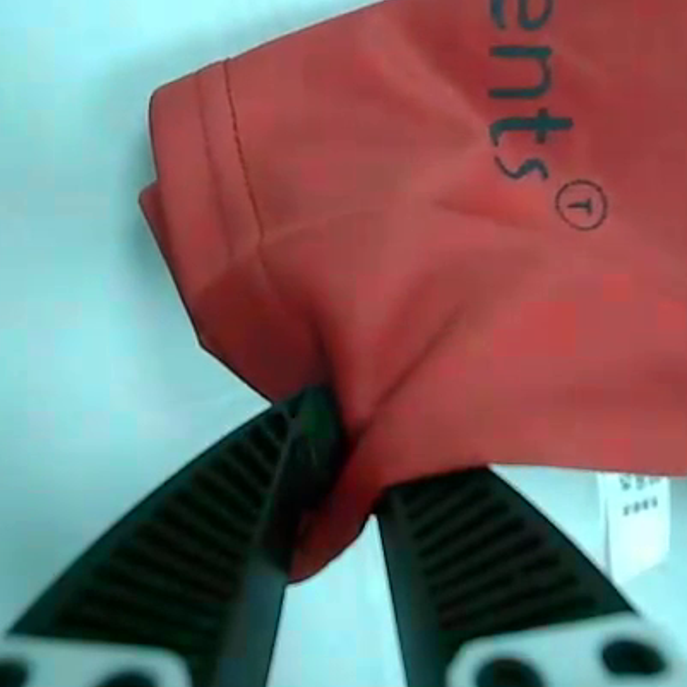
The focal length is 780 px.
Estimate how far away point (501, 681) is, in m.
0.076
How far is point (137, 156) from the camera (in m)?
0.179
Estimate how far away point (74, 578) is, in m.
0.088
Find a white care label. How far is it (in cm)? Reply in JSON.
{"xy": [633, 513], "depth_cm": 20.8}
